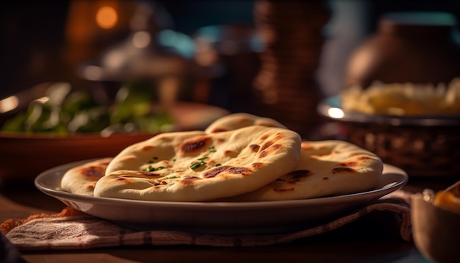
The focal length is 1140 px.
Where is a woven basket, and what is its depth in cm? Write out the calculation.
Pixel: (411, 147)
Endpoints: (345, 132), (459, 157)
Size in pixels = sqrt((459 - 345)^2 + (157 - 132)^2) = 117 px
Real size: about 11.3 cm
Depth = focal length * real size / size in pixels = 1140 * 11.3 / 117 = 110.1 cm
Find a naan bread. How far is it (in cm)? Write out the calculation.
Pixel: (200, 164)
Endpoints: (97, 183), (300, 148)
Size in pixels = sqrt((300 - 97)^2 + (183 - 148)^2) = 206 px
Real size: about 15.6 cm
Depth = focal length * real size / size in pixels = 1140 * 15.6 / 206 = 86.3 cm
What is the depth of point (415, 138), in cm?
109.8
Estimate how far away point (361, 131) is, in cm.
113.8
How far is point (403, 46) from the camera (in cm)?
145.9
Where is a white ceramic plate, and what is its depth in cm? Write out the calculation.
Pixel: (217, 210)
Endpoints: (35, 184), (400, 186)
Size in pixels = sqrt((400 - 35)^2 + (186 - 184)^2) = 365 px
Real size: about 26.3 cm
Depth = focal length * real size / size in pixels = 1140 * 26.3 / 365 = 82.1 cm
